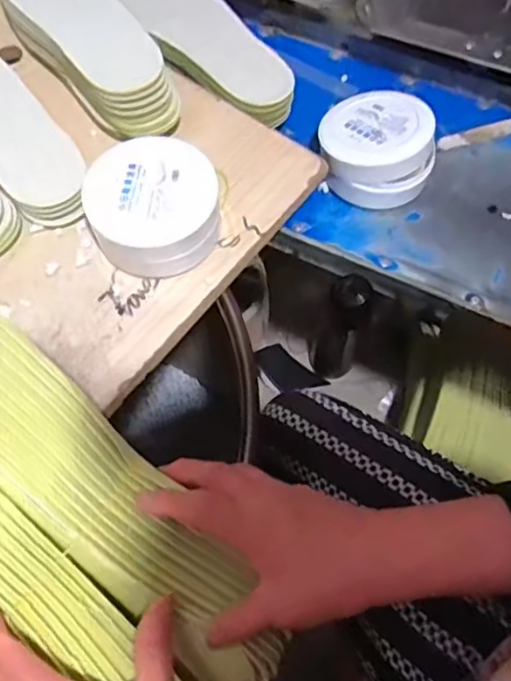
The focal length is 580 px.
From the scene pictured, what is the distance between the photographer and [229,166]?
52.5 cm

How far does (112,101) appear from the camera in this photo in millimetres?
486

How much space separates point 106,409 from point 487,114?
50.6 cm

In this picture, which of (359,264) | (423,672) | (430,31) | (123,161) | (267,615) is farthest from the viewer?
(430,31)

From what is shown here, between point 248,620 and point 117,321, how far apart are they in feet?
0.794

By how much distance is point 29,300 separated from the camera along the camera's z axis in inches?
18.10

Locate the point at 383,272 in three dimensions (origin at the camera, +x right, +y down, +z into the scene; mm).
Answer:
(115, -61, 525)

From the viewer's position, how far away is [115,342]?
1.468 ft

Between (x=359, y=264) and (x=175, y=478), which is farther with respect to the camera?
(x=359, y=264)

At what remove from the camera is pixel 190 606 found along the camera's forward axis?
32.5cm

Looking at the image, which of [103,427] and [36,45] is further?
[36,45]

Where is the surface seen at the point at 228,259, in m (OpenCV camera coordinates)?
(-0.022, -0.067, 0.479)

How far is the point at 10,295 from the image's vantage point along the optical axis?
46.0cm

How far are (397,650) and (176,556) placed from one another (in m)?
0.202

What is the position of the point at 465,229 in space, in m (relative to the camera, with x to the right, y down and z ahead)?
(0.200, -0.106, 0.557)

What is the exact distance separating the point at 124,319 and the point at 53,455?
0.498 feet

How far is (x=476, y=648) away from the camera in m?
0.385

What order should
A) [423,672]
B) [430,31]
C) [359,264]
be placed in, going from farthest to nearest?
[430,31], [359,264], [423,672]

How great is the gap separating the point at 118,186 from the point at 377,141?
0.775 ft

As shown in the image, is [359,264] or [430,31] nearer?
[359,264]

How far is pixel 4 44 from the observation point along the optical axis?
58.2 cm

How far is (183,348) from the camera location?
91.3cm

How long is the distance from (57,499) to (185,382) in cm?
58.2
